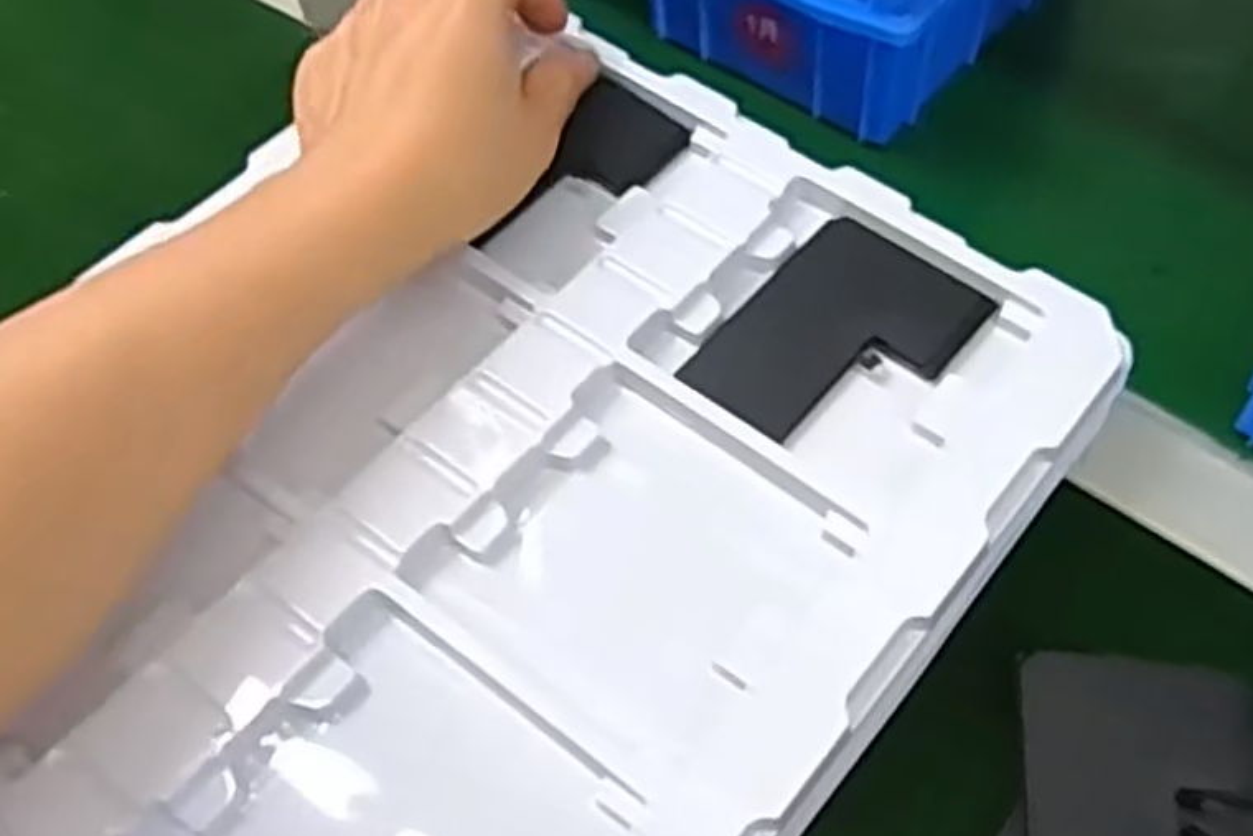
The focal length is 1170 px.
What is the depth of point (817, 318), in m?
0.376
